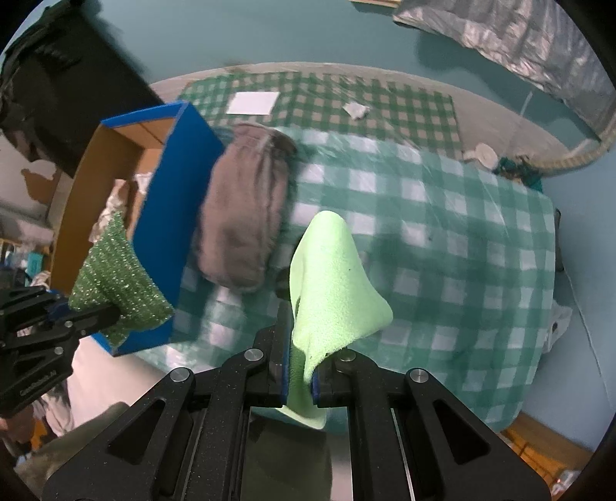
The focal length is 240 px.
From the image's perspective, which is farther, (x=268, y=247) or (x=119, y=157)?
(x=119, y=157)

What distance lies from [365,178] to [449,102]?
72.2 cm

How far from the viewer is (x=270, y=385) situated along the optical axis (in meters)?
0.07

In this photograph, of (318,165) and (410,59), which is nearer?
(318,165)

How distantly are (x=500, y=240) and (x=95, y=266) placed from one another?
1.483ft

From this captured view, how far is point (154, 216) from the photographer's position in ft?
0.74

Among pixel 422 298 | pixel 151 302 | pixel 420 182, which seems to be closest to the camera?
pixel 151 302

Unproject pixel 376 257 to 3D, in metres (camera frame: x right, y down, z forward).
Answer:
(0.092, 0.010, 0.270)

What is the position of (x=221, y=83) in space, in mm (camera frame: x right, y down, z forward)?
(-324, -706, 795)

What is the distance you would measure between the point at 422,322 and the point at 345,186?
0.20 meters

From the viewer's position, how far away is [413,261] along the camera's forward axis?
262 millimetres

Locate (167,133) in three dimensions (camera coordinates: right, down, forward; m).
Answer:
(-0.205, -0.181, 0.300)

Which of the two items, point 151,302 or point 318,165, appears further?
point 318,165

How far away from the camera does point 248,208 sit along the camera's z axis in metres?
0.27

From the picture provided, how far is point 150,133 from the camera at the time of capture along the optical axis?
0.30m

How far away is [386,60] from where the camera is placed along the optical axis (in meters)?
0.59

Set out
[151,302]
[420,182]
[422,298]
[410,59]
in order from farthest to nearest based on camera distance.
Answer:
[410,59] > [420,182] > [422,298] > [151,302]

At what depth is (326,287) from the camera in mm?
102

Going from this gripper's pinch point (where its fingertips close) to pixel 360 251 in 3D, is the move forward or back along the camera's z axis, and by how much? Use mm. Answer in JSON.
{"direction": "forward", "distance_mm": 145}

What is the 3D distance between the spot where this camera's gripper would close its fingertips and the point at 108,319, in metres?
0.15

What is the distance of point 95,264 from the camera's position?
132 millimetres

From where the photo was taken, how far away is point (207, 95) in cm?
80.8

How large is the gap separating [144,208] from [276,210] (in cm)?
14.9

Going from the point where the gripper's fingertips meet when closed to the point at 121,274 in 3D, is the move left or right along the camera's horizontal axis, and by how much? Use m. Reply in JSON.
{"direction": "left", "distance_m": 0.131}

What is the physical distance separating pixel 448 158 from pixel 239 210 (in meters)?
0.30

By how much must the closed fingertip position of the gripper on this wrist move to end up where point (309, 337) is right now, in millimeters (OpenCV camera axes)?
(4, -1, -39)

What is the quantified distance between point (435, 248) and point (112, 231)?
336 mm
